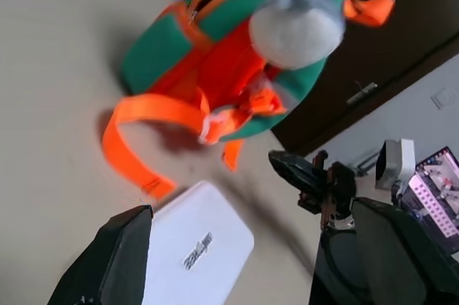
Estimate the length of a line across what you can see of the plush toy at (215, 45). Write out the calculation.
Actual size ≈ 17.3 cm
Edges: (174, 3), (284, 115)
Size in pixels = sqrt((284 - 174)^2 + (115 - 3)^2) = 157 px
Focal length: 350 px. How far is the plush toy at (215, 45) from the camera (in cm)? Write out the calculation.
Distance = focal length * actual size / size in pixels = 350 * 17.3 / 157 = 38.6 cm
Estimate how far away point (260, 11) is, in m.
0.32
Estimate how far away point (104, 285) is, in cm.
8.0
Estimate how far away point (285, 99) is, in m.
0.42
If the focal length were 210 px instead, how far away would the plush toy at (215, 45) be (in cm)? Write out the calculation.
Distance = focal length * actual size / size in pixels = 210 * 17.3 / 157 = 23.1 cm
